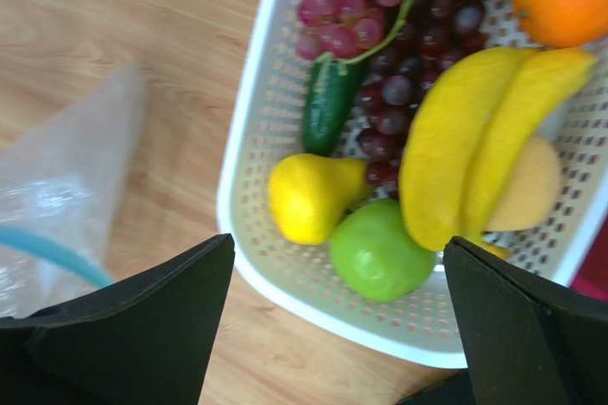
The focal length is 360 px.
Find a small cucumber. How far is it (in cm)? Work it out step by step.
Location: (335, 80)
Endpoints: (306, 99), (349, 109)
Size in pixels = sqrt((349 - 306)^2 + (109 - 99)^2) = 44 px
True size ≈ 3.5 cm
Distance from the camera = focal length * true size / size in pixels = 360 * 3.5 / 44 = 28.6 cm
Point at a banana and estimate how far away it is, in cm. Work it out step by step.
Location: (465, 94)
Endpoints: (412, 237), (490, 48)
Size in pixels = sqrt((490 - 412)^2 + (237 - 48)^2) = 204 px
True size ≈ 12.2 cm
Distance from the camera = focal length * true size / size in pixels = 360 * 12.2 / 204 = 21.5 cm
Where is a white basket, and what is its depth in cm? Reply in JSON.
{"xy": [598, 126], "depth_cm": 22.6}
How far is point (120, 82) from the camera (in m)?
0.378
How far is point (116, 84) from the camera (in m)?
0.380
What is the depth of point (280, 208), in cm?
27.8
